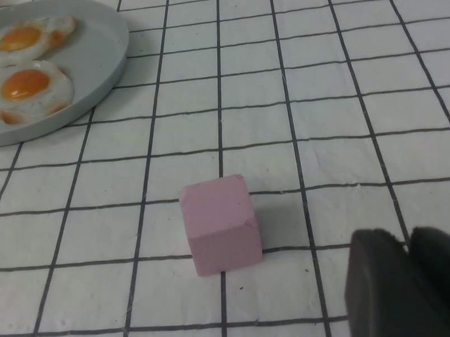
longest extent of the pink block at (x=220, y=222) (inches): 2
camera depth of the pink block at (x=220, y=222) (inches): 10
